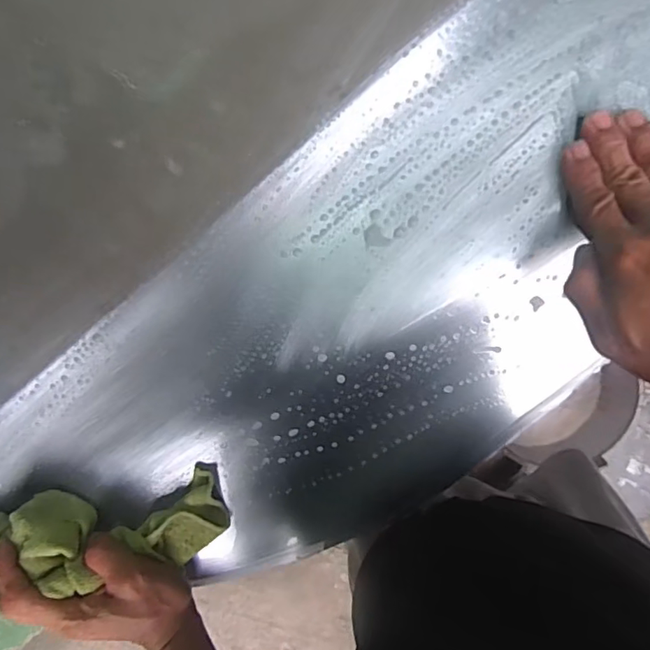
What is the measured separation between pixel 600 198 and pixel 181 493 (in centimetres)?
34.5

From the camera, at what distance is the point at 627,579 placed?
1.510 feet

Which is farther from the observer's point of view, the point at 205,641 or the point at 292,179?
the point at 205,641

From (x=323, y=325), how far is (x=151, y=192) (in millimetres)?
149

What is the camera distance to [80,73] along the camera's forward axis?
0.380m

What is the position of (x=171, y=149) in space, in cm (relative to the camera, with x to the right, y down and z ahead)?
(-10.4, -11.7, 38.1)

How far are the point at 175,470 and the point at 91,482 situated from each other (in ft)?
0.227

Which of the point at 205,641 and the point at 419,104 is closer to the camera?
the point at 419,104

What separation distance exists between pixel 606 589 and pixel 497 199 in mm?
361

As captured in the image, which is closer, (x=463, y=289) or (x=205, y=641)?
(x=463, y=289)

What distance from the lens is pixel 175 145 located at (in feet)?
1.252

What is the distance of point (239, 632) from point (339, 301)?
4.294 ft

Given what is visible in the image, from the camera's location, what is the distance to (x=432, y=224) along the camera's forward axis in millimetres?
370

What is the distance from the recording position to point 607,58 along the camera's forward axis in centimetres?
36.5

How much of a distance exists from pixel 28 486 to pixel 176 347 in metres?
0.167

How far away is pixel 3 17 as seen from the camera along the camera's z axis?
37.8 centimetres

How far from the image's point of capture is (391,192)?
37.5 cm

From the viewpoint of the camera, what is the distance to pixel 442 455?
1.386 feet

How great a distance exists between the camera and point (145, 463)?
0.401 meters

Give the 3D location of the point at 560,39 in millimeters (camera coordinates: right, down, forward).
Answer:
(149, -179, 371)

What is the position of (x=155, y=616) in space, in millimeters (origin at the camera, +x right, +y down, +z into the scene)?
(-129, 222, 395)
